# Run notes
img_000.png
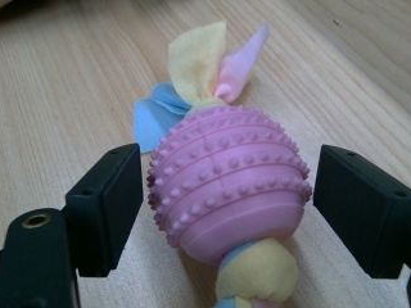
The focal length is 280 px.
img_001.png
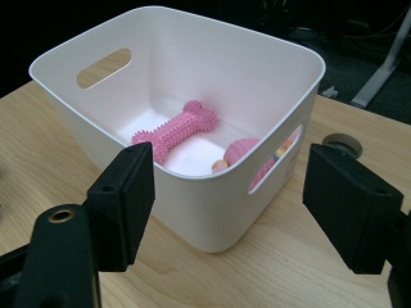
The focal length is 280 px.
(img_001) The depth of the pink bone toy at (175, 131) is 37 cm.
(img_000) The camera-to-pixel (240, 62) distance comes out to 13 cm.
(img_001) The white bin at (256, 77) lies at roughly 32 cm from the camera.
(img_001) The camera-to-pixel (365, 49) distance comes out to 164 cm.
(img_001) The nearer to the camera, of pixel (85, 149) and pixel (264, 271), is pixel (264, 271).
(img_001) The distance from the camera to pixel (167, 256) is 29 cm.
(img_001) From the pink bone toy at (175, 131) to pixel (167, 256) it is 16 cm.
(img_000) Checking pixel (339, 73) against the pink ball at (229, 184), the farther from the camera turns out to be pixel (339, 73).
